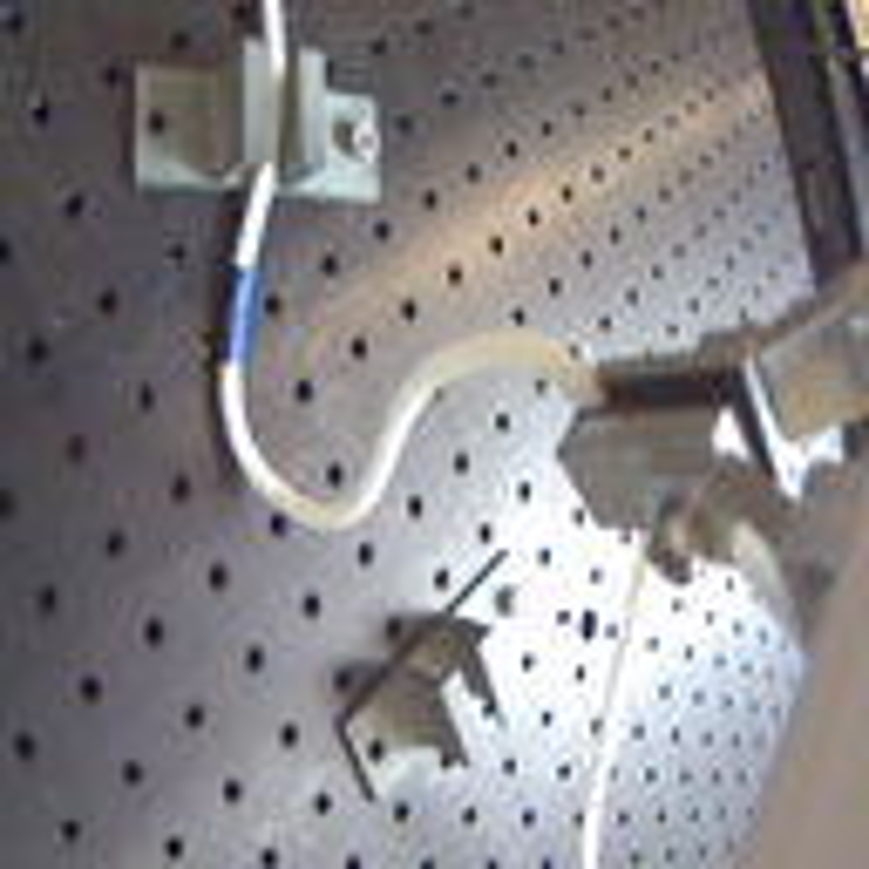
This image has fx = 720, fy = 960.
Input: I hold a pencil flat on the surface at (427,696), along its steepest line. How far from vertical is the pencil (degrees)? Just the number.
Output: 1
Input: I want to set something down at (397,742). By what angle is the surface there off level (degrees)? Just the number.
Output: 2
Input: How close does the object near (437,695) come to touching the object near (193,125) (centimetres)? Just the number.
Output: 11.8
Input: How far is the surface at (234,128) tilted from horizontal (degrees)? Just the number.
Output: 85
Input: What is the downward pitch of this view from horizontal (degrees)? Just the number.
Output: 54
